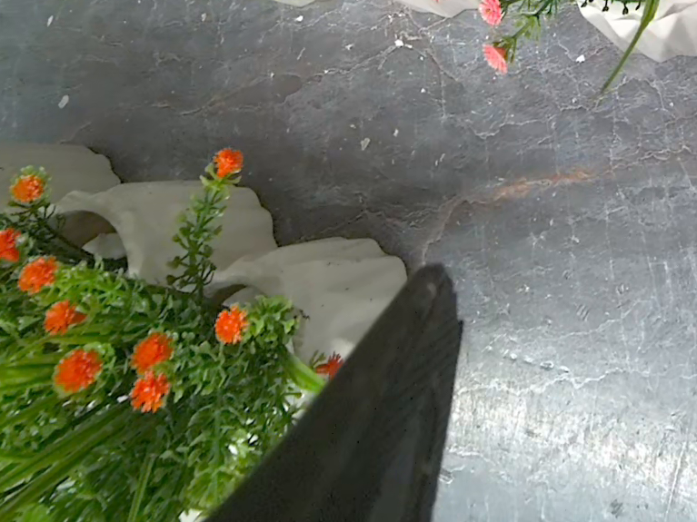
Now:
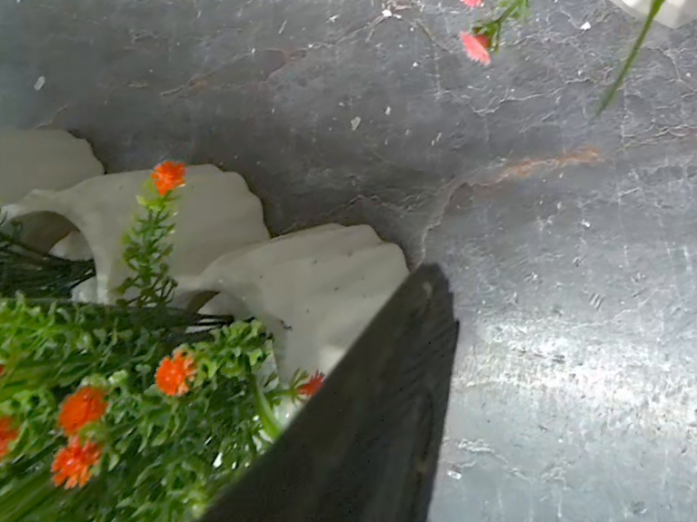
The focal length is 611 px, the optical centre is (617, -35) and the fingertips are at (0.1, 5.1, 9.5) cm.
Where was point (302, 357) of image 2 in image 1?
[318, 345]
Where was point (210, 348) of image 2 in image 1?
[257, 308]
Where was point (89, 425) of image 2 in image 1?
[159, 364]
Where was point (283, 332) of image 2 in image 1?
[302, 321]
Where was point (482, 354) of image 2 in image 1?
[475, 362]
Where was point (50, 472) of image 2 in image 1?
[129, 399]
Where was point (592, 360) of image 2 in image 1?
[577, 368]
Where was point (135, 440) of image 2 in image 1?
[190, 387]
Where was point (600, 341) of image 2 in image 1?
[585, 349]
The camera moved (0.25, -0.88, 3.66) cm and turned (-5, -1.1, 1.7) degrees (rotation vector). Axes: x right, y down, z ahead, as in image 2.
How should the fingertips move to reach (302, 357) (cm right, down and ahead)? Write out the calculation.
Same point in image 1: (318, 345)
Lens distortion: small
With the camera's turn undone = (318, 345) rotated by (5, 1.1, -1.7) degrees = (356, 280)
Disparity in y = 280 - 357 = -77 px
Pixels from centre = 280 - (-35) = 315 px
Depth = (focal length · move down - pixels from centre · move ahead) / disparity = (611 · (-0.88) - 315 · 3.66) / (-77) = (-537.68 - 1152.9) / (-77) = -1690.58 / (-77) = 22.0 cm
Right of the camera ≈ -11.4 cm
Down from the camera ≈ 13.2 cm
From the fingertips = (right, down, depth) - fingertips = (-11.4, 13.2, 22.0) - (0.1, 5.1, 9.5) = (-11.5, 8.1, 12.5) cm
Is that point where the fingertips would close? no
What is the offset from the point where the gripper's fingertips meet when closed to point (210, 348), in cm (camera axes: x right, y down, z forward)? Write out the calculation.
Same point in image 1: (257, 308)
Lens distortion: small
With the camera's turn undone = (257, 308) rotated by (5, 1.1, -1.7) degrees = (297, 247)
Disparity in y = 247 - 348 = -101 px
Pixels from centre = 247 - (-35) = 282 px
Depth = (focal length · move down - pixels from centre · move ahead) / disparity = (611 · (-0.88) - 282 · 3.66) / (-101) = (-537.68 - 1032.12) / (-101) = -1569.8 / (-101) = 15.5 cm
Right of the camera ≈ -10.3 cm
Down from the camera ≈ 9.1 cm
From the fingertips = (right, down, depth) - fingertips = (-10.3, 9.1, 15.5) - (0.1, 5.1, 9.5) = (-10.4, 4.0, 6.0) cm
Is that point where the fingertips would close? no
